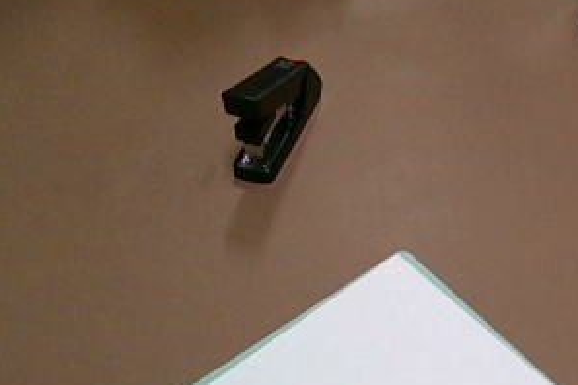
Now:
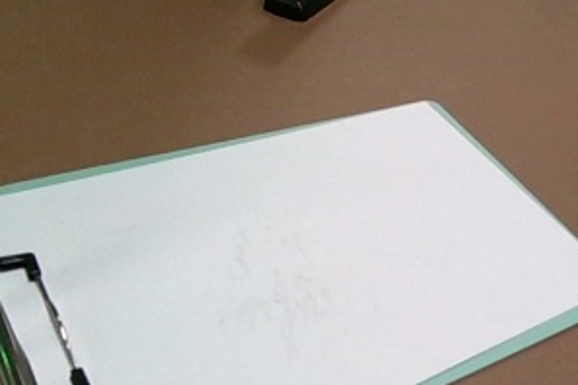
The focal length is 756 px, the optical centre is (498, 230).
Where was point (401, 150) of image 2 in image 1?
[386, 321]
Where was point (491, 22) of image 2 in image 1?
[441, 127]
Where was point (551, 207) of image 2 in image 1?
[523, 348]
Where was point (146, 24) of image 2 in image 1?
[138, 231]
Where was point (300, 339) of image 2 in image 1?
out of view
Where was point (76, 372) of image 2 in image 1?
out of view
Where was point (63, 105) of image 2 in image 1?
[94, 355]
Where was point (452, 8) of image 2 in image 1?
[403, 120]
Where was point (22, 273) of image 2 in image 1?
out of view
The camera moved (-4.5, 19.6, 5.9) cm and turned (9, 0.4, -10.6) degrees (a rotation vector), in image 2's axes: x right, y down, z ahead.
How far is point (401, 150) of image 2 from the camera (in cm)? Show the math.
Match in image 1: (386, 321)
Lens distortion: small
Without the rotation = (386, 321) rotated by (-9, -0.4, 10.6) degrees = (351, 421)
Parallax in y = 421 - 150 = 271 px
Pixels from centre = 421 - 230 = 191 px
Depth = (focal length × move down - pixels from centre × move ahead) / parallax = (756 × 19.6 - 191 × 5.9) / 271 = (14817.6 - 1126.9) / 271 = 13690.7 / 271 = 50.5 cm
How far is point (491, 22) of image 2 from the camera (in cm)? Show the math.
Match in image 1: (441, 127)
Lens distortion: small
Without the rotation = (441, 127) rotated by (-9, -0.4, 10.6) degrees = (445, 237)
Parallax in y = 237 - 22 = 215 px
Pixels from centre = 237 - 230 = 7 px
Depth = (focal length × move down - pixels from centre × move ahead) / parallax = (756 × 19.6 - 7 × 5.9) / 215 = (14817.6 - 41.3) / 215 = 14776.3 / 215 = 68.7 cm
